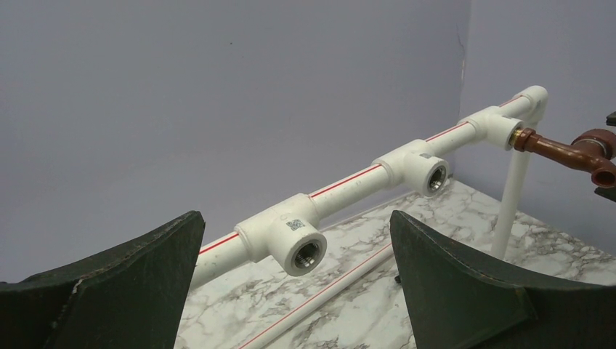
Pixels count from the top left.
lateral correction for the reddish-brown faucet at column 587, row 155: Right.
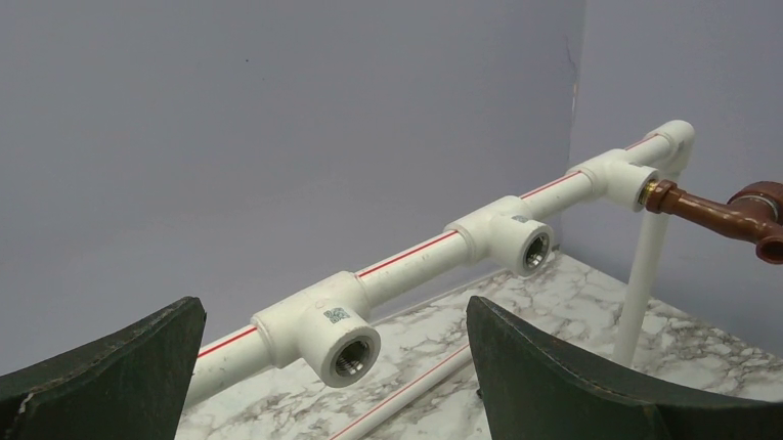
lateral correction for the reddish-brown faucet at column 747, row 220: Right.
